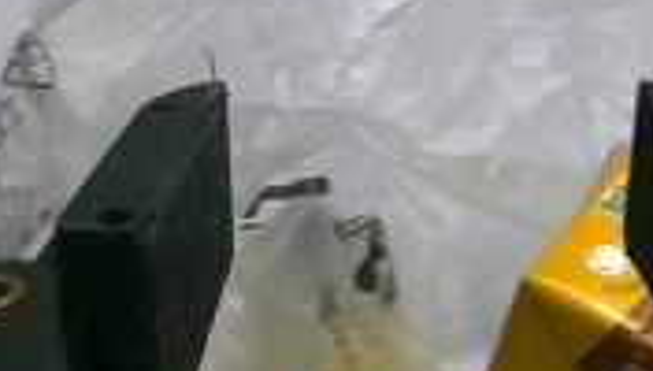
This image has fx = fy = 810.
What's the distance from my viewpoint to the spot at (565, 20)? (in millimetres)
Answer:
265 millimetres.
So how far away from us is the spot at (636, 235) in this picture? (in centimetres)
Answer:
10.0 centimetres.
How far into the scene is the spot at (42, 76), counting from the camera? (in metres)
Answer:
0.232 metres.
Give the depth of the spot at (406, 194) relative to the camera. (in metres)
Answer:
0.221 metres.
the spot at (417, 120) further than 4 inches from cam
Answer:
Yep.
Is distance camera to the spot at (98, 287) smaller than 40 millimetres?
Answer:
Nope.
